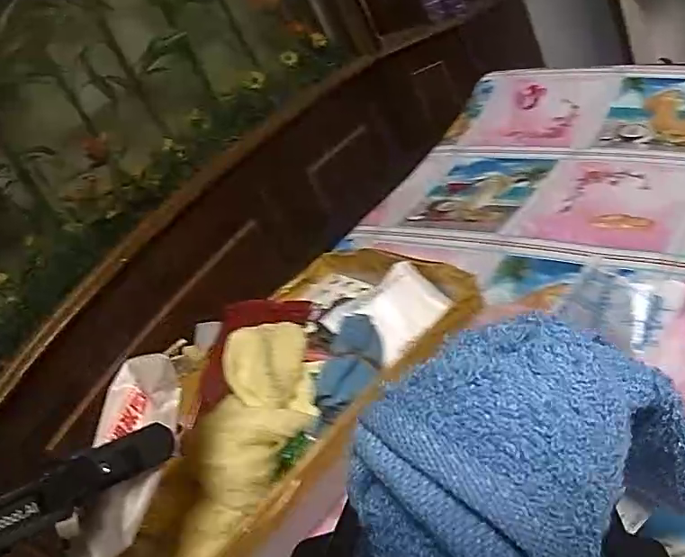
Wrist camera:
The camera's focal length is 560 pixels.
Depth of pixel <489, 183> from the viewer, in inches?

20.7 inches

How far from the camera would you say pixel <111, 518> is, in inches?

9.6 inches

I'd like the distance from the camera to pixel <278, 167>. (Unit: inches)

50.9 inches

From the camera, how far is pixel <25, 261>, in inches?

39.1 inches

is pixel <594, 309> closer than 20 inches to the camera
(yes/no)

yes

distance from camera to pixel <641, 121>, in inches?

18.8 inches

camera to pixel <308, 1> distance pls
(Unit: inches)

53.7 inches

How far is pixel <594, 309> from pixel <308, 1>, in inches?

52.5 inches

